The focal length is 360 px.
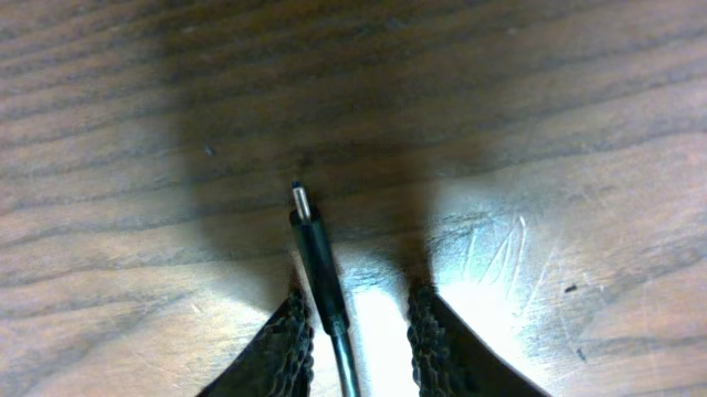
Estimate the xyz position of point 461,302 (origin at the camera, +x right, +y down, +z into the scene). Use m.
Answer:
(0.028, 0.027, 0.091)

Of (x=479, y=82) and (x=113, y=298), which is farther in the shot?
(x=113, y=298)

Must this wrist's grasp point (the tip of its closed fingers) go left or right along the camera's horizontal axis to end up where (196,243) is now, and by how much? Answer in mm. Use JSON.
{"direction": "left", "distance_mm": 36}

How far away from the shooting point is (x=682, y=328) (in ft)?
0.310

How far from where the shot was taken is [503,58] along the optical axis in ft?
0.216

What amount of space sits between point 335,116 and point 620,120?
0.057 meters

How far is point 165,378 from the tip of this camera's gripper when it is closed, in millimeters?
59

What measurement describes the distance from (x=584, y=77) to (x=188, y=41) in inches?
2.91

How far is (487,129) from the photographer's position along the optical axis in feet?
0.235

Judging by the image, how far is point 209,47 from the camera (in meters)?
0.065

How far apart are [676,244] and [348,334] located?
82 millimetres

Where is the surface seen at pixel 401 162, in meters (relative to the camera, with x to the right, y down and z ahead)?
(0.011, -0.007, 0.075)

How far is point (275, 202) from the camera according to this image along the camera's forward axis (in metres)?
0.079

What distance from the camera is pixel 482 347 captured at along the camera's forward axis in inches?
2.40

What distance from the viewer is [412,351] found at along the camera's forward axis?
0.236 ft

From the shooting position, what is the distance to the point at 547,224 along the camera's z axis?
0.081 metres

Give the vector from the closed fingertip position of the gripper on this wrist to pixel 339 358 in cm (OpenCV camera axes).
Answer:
(-0.3, 0.9, 0.1)

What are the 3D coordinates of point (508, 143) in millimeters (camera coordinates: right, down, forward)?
(32, -11, 73)

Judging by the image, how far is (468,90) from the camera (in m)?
0.068

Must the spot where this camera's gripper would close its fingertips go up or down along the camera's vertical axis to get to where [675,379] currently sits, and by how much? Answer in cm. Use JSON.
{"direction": "down", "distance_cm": 1.8}

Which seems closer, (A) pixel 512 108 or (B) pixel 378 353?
(A) pixel 512 108

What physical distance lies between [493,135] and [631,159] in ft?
0.099

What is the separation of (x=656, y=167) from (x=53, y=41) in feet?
0.396

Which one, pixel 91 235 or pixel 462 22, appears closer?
pixel 462 22
